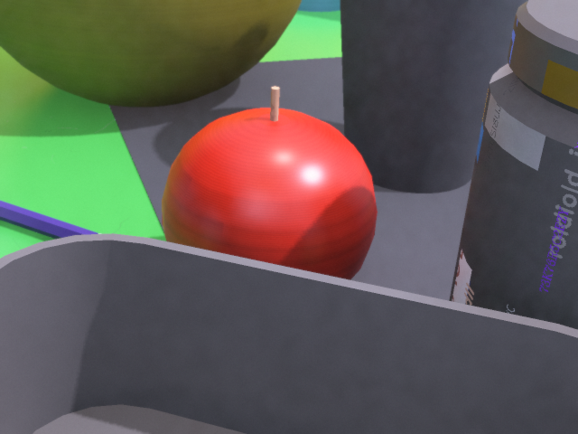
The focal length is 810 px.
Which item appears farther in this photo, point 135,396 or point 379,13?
point 379,13

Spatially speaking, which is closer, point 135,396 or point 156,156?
point 135,396

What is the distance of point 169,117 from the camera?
15.83 inches

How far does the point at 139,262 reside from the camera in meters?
0.196

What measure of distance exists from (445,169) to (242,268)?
17.3 cm

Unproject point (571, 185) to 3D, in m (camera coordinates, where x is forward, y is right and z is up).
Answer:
(0.173, 0.061, 0.007)

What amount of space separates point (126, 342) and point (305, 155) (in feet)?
0.238

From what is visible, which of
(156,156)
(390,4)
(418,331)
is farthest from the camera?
(156,156)

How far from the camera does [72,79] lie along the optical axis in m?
0.377

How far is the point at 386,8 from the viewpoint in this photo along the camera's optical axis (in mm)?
304

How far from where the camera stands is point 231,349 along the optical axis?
7.89 inches

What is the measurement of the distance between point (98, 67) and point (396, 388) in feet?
0.757

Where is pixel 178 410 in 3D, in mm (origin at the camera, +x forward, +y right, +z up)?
(216, -30, -52)

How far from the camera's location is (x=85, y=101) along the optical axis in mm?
416

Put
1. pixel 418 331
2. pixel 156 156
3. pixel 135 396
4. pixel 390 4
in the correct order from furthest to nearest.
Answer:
pixel 156 156 → pixel 390 4 → pixel 135 396 → pixel 418 331

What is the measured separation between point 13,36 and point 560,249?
27.5cm

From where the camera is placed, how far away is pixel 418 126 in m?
0.326

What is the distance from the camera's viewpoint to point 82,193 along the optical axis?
331 millimetres

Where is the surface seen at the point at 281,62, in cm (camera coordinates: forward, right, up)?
(48.5, -0.5, 9.3)

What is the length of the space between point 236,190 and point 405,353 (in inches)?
2.78

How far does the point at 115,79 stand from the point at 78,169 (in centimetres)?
4.9

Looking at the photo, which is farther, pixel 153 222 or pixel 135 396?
pixel 153 222

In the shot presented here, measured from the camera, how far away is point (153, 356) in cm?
20.9
